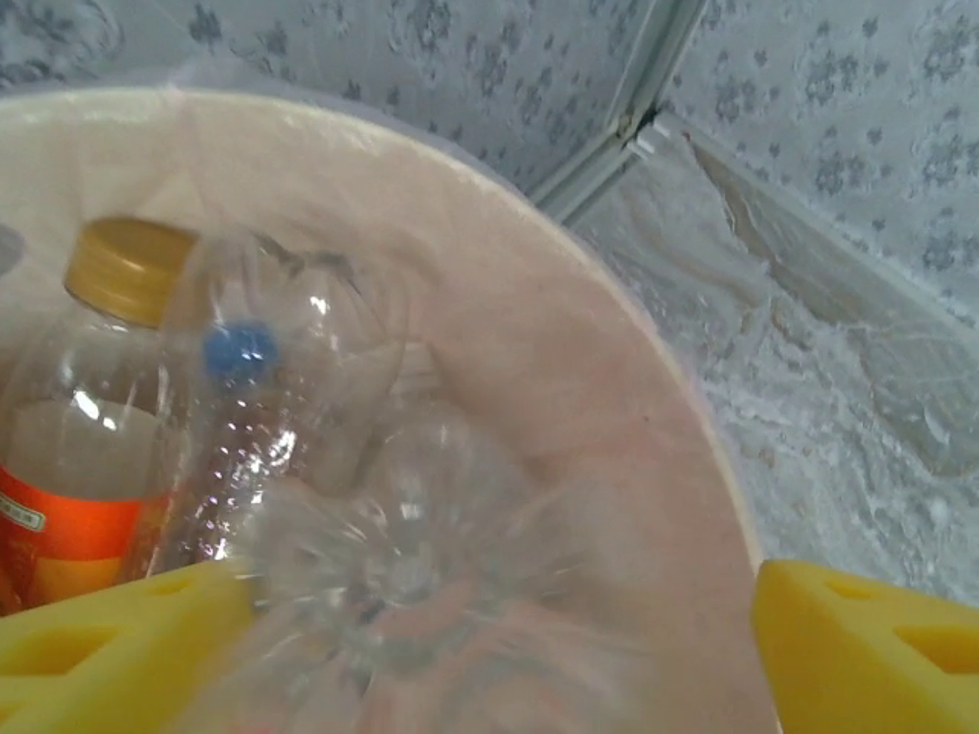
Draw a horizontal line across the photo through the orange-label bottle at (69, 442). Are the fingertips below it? Yep.
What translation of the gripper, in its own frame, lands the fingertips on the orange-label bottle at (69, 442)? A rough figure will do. It's 0.13 metres left, 0.03 metres down and 0.08 metres forward in the gripper's frame.
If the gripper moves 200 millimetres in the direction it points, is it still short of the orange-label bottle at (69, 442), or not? nope
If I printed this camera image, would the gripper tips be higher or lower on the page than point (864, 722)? The gripper tips are higher in the camera image.
